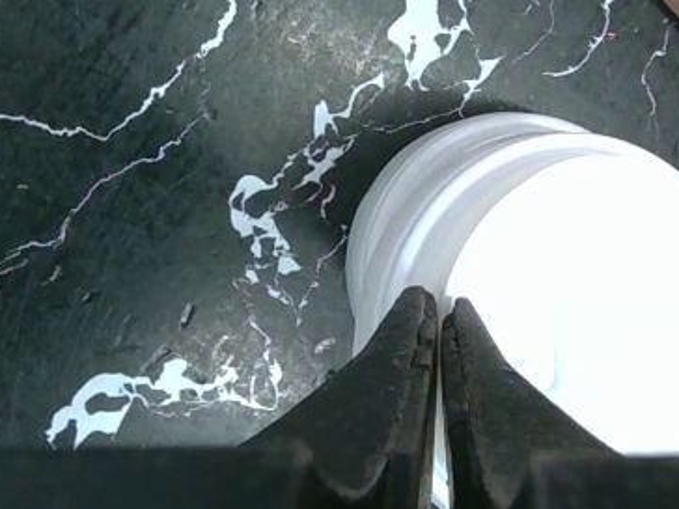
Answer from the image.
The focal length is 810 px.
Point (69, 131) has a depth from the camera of 22.0 cm.
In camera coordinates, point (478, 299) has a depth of 15.1 cm.
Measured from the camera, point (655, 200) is 15.8 cm away.
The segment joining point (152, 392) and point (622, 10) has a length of 18.0 cm.
